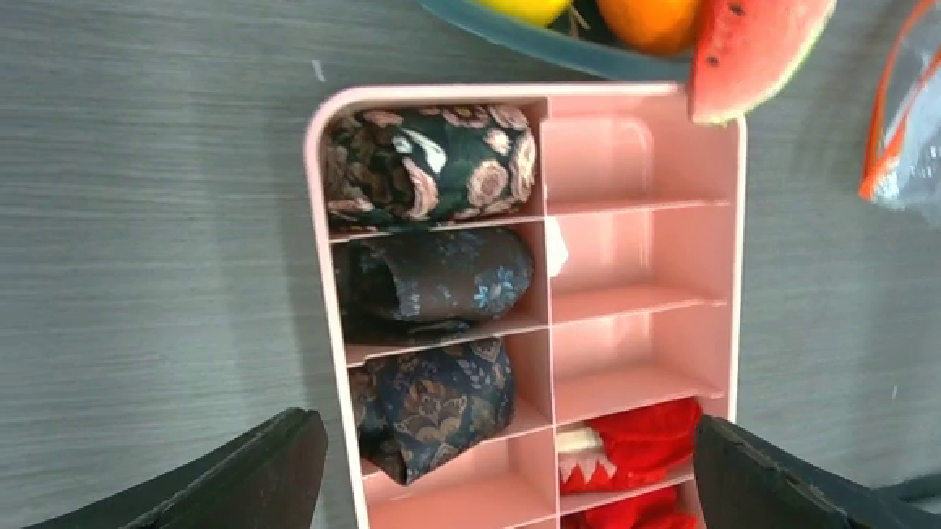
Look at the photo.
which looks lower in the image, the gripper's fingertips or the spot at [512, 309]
The gripper's fingertips.

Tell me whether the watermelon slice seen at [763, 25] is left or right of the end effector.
Right.

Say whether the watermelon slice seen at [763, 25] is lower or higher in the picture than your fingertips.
Higher.

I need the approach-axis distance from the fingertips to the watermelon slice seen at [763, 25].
Around 0.236 meters.

